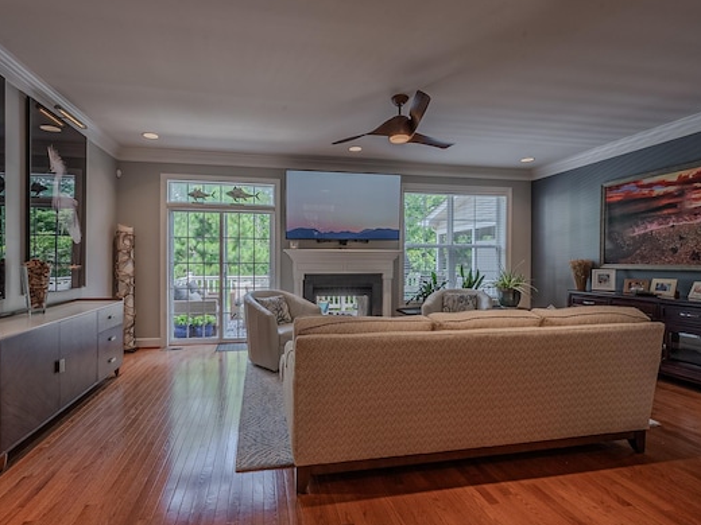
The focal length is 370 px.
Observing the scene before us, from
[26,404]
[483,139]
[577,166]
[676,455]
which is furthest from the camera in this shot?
[577,166]

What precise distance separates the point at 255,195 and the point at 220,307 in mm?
1621

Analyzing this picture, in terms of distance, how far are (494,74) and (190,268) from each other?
408 centimetres

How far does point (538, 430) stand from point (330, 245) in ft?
11.7

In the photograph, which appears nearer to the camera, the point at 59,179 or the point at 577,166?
the point at 59,179

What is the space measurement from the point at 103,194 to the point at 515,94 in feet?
14.5

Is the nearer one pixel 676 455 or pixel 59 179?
pixel 676 455

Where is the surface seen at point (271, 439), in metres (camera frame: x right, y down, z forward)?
(-0.52, 1.14, 2.33)

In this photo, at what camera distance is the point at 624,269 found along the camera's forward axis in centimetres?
469

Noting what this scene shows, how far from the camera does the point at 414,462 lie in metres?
1.99

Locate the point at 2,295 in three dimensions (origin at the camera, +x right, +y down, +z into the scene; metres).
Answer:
(-2.42, 0.23, 2.34)

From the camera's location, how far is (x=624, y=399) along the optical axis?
7.49ft

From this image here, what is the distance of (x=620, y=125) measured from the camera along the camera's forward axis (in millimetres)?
4125

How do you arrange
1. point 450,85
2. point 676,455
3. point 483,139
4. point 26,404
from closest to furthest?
point 26,404, point 676,455, point 450,85, point 483,139

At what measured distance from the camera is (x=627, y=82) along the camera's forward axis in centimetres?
310

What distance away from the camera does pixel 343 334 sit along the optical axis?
1816 mm

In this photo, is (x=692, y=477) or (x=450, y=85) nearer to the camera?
(x=692, y=477)

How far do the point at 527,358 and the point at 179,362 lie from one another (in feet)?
11.6

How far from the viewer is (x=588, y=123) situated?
4.02 metres

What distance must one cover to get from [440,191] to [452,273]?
129 cm

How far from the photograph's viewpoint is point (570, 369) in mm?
2153

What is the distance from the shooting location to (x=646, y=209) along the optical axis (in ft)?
14.5

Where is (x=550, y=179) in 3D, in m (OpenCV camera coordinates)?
(2.95, -1.24, 5.77)
